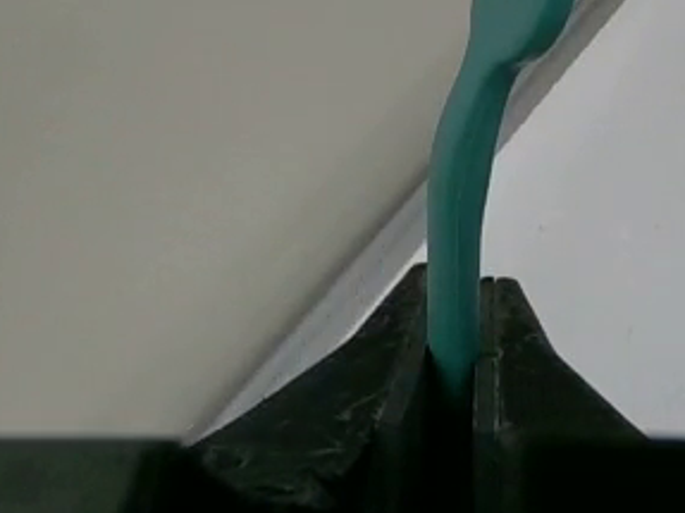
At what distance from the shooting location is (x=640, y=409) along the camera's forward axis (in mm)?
559

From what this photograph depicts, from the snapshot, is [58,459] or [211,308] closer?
[58,459]

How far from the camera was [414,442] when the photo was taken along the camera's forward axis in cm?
10.0

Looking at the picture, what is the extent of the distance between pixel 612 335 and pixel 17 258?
13.91 inches

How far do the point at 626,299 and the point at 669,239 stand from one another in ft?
0.18

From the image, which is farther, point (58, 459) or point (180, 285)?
point (180, 285)

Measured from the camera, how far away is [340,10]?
0.61 metres

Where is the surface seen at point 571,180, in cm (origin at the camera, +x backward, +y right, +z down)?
(-68.4, 17.1, -5.7)

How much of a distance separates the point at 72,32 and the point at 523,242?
1.091 ft

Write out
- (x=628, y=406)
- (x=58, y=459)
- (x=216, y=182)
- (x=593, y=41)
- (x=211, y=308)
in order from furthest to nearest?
(x=593, y=41) > (x=211, y=308) > (x=216, y=182) > (x=628, y=406) > (x=58, y=459)

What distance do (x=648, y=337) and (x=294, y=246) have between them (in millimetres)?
251

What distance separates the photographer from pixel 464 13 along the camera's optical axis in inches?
27.67

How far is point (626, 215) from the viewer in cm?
64.6

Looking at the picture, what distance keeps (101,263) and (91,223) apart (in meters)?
0.03

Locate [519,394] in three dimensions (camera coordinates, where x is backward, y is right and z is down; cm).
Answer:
(-9.3, 1.8, 1.4)

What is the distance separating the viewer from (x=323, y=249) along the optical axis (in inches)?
27.48

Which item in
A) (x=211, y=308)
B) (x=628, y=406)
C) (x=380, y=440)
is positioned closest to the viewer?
(x=380, y=440)

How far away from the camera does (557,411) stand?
3.49 inches

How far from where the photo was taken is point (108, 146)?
53.6cm

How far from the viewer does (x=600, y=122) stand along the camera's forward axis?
0.71m

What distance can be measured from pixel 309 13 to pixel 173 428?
0.950 feet

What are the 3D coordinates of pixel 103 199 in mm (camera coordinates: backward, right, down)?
(-550, -131, -33)
